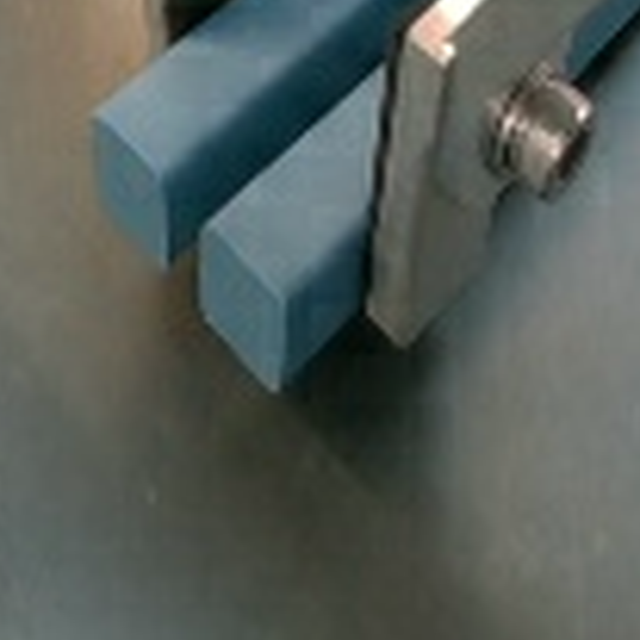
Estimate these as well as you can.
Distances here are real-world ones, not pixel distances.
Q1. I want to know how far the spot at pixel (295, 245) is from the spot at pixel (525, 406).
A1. Around 1.9 inches, point to point.

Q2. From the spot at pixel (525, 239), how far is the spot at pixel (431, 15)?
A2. Close to 2.6 inches.

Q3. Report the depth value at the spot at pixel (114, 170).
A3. Depth: 5.3 inches.

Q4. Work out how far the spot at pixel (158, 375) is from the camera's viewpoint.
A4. Maybe 6.0 inches.

